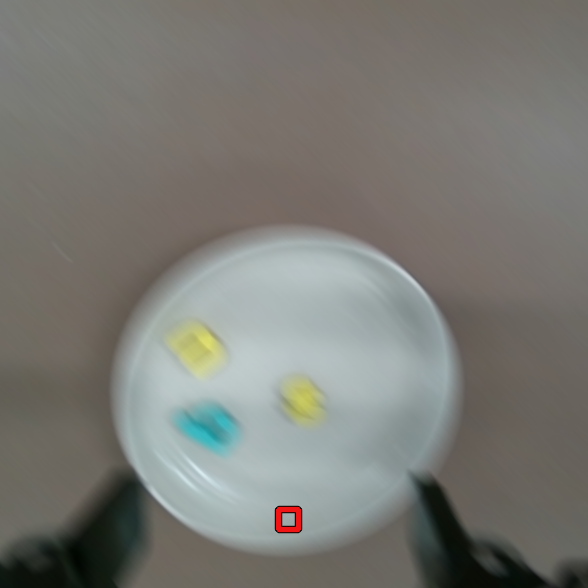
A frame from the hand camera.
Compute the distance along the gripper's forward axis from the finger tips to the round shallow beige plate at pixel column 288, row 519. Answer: 16.3 cm
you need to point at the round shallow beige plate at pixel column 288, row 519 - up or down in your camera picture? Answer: down
